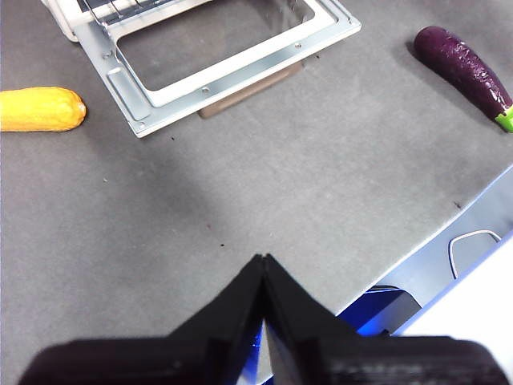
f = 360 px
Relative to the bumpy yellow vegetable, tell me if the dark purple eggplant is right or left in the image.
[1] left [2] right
[2]
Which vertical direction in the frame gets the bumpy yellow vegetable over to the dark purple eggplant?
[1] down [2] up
[2]
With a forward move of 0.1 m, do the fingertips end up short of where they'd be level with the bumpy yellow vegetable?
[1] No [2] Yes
[2]
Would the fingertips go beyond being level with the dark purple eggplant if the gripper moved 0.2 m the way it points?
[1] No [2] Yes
[1]
